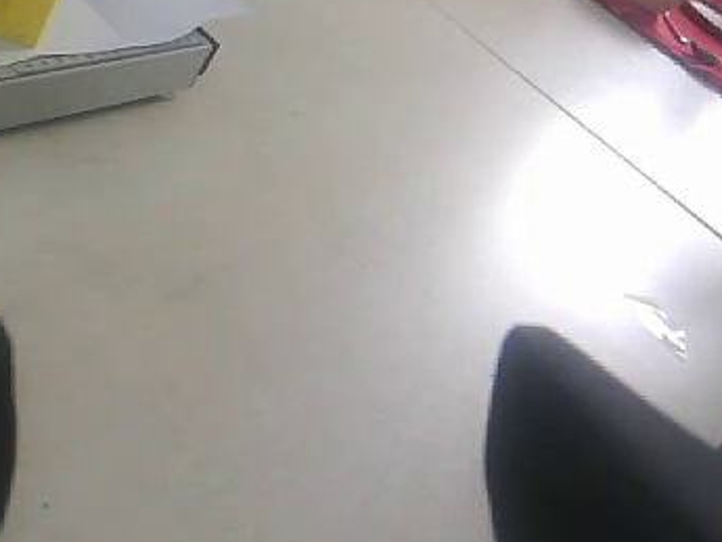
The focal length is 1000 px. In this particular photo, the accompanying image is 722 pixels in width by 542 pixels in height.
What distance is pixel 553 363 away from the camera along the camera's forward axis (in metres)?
0.110

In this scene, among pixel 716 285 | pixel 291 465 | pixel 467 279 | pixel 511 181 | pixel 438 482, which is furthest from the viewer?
pixel 716 285

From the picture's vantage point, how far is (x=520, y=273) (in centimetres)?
63.6

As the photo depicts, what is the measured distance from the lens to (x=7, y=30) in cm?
45.6

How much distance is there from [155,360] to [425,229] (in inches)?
9.43

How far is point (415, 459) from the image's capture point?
466mm

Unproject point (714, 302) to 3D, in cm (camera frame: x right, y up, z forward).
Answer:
(24.6, -2.0, 75.0)

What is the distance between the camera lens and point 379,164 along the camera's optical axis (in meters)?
0.645

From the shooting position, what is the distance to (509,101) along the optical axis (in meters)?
0.835

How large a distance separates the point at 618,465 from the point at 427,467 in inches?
15.03

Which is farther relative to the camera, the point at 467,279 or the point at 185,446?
the point at 467,279

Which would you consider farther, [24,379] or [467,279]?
[467,279]

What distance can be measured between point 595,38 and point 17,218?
792mm

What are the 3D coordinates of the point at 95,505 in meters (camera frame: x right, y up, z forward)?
(-0.094, -0.082, 0.360)

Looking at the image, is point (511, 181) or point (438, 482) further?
point (511, 181)

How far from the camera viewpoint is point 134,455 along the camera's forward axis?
0.384 m

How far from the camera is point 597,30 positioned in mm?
1113

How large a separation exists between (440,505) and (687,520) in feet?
1.252

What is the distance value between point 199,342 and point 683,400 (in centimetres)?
31.9

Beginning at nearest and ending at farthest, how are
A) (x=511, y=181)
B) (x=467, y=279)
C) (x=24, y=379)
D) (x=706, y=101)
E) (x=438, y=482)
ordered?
1. (x=24, y=379)
2. (x=438, y=482)
3. (x=467, y=279)
4. (x=511, y=181)
5. (x=706, y=101)

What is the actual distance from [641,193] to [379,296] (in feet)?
1.214

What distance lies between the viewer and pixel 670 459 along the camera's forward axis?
0.092 metres

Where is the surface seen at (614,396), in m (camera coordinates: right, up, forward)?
(0.024, -0.012, 0.104)
